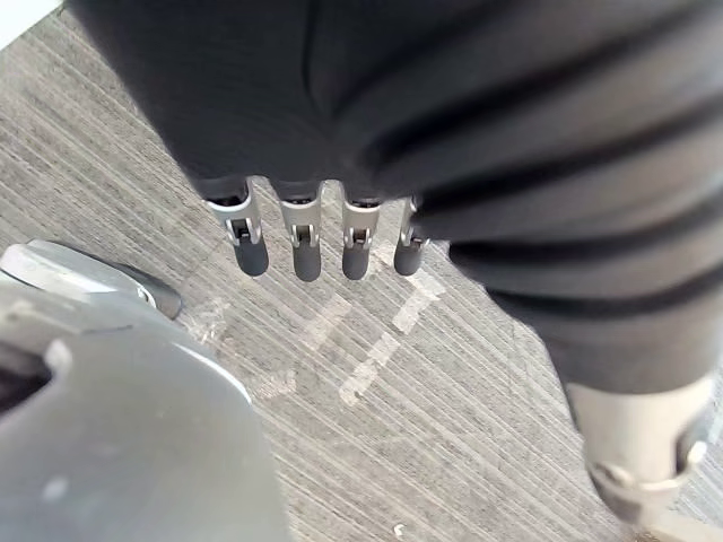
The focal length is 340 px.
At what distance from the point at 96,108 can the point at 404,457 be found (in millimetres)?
818

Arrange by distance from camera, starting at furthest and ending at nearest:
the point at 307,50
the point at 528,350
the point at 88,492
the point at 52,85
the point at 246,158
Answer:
1. the point at 528,350
2. the point at 52,85
3. the point at 88,492
4. the point at 246,158
5. the point at 307,50

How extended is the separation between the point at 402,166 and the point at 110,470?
0.175 metres

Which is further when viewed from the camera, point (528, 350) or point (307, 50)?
point (528, 350)

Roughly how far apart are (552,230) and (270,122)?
0.062 meters

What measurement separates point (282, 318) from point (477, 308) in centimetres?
40.1

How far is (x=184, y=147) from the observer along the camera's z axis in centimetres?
8.4

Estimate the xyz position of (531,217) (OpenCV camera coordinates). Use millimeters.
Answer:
(29, -11, 61)

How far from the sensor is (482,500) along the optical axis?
0.692 meters

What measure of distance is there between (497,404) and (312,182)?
0.740 meters

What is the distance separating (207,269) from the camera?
58.7 cm

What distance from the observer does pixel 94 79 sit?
572mm

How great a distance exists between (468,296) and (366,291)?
225mm

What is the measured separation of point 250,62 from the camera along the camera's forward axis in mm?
62

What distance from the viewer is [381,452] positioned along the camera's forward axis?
2.079 ft

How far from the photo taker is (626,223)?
0.186 feet

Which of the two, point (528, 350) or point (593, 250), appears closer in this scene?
point (593, 250)

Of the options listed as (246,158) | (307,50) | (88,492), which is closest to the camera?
(307,50)

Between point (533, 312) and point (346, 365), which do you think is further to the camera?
point (346, 365)

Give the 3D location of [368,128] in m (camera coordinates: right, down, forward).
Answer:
(0.000, -0.030, 0.067)

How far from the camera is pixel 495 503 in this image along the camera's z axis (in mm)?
701

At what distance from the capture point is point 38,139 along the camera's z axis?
547 millimetres

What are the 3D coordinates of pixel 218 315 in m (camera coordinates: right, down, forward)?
(-0.253, 0.057, 0.578)
